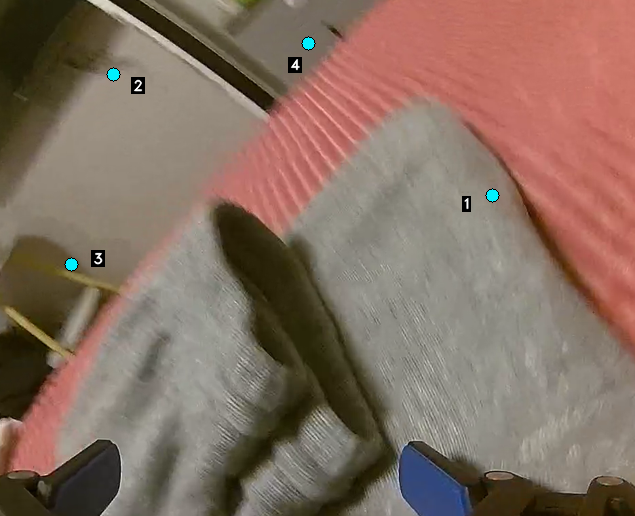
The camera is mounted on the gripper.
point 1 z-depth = 0.2 m
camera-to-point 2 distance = 1.8 m
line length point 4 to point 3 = 1.4 m
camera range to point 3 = 2.1 m
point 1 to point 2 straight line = 1.9 m
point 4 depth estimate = 1.4 m
